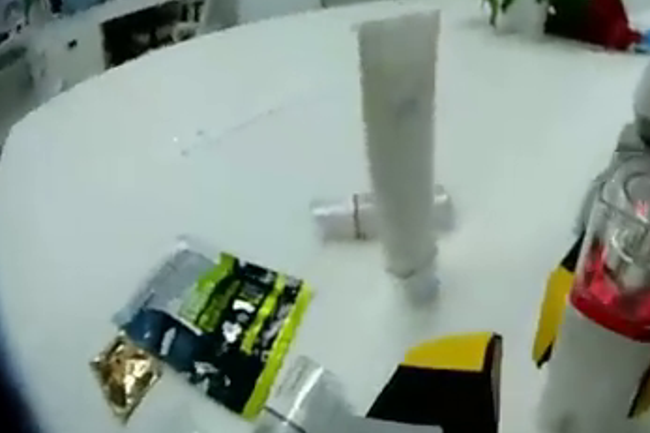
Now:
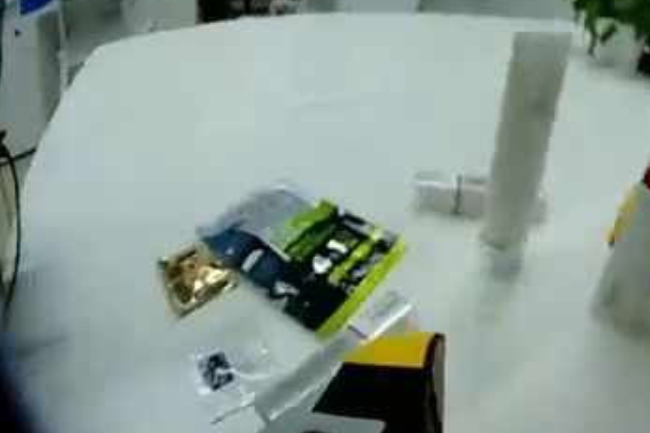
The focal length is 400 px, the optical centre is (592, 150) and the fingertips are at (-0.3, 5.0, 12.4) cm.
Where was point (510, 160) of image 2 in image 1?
[389, 173]
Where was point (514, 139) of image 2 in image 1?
[387, 149]
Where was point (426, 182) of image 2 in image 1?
[322, 210]
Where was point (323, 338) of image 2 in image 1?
[250, 419]
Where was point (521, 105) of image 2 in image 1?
[387, 111]
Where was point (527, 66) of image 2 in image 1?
[385, 65]
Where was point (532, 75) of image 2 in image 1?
[395, 74]
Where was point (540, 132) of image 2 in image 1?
[420, 132]
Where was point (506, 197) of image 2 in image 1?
[396, 221]
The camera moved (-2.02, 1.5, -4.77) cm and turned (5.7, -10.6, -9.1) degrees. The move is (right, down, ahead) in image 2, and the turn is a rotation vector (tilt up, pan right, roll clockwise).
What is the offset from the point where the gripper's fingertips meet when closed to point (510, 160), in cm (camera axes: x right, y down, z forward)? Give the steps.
In image 1: (389, 173)
Lens distortion: too large to triangulate
Estimated depth ≈ 25.5 cm
Right of the camera = (x - centre x) × depth / focal length = (510 - 592) × 25.5 / 400 = -5.2 cm
Down from the camera = (y - centre y) × depth / focal length = (160 - 150) × 25.5 / 400 = 0.6 cm
Offset = (right, down, depth) - fingertips = (-5.2, 0.6, 25.5) - (-0.3, 5.0, 12.4) = (-4.9, -4.4, 13.1) cm
Between the fingers? no
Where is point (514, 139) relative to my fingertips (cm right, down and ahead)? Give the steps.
In image 1: (387, 149)
Lens distortion: too large to triangulate
Estimated depth ≈ 24.8 cm
Right of the camera = (x - centre x) × depth / focal length = (514 - 592) × 24.8 / 400 = -4.8 cm
Down from the camera = (y - centre y) × depth / focal length = (139 - 150) × 24.8 / 400 = -0.7 cm
Offset = (right, down, depth) - fingertips = (-4.8, -0.7, 24.8) - (-0.3, 5.0, 12.4) = (-4.5, -5.7, 12.4) cm
Between the fingers? no
